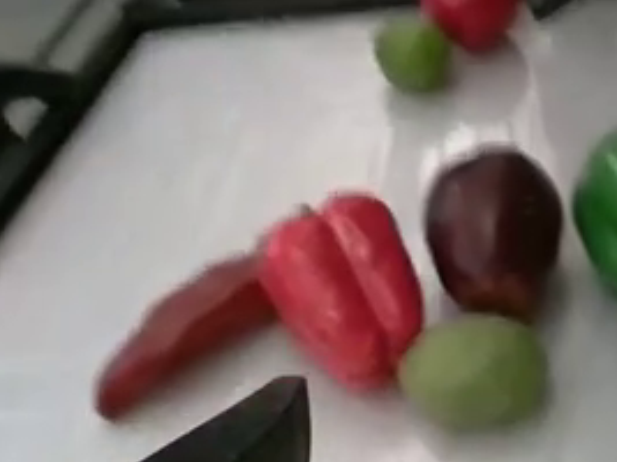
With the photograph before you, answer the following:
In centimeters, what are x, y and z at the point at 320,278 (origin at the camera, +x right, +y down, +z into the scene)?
(0.6, 2.1, 33.6)

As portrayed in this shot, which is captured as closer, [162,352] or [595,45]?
[162,352]

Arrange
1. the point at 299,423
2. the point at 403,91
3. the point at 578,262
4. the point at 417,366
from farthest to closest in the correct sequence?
1. the point at 403,91
2. the point at 578,262
3. the point at 417,366
4. the point at 299,423

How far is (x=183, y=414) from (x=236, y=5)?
37.9 cm

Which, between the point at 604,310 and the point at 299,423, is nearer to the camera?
the point at 299,423

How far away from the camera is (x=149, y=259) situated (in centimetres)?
45.2

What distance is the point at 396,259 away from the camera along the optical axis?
0.33 m

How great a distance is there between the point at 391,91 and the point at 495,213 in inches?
8.47

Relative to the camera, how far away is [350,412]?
339 mm

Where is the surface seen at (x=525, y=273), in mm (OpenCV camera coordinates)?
(94, 18, 315)

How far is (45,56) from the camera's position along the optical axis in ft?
8.26

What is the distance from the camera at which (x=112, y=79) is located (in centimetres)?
61.4

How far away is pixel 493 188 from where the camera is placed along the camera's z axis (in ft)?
1.05

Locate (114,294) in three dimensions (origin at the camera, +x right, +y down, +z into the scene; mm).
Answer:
(-107, 36, 438)

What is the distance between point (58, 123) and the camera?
56.1cm

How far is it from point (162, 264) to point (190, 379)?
0.09m

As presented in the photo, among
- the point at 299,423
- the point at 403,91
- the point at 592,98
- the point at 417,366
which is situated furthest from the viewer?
the point at 403,91

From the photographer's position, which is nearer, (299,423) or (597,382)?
(299,423)

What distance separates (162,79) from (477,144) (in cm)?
26.3

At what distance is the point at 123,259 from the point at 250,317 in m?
0.11

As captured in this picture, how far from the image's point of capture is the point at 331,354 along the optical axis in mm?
332

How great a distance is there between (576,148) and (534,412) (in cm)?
17.9

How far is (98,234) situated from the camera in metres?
0.48
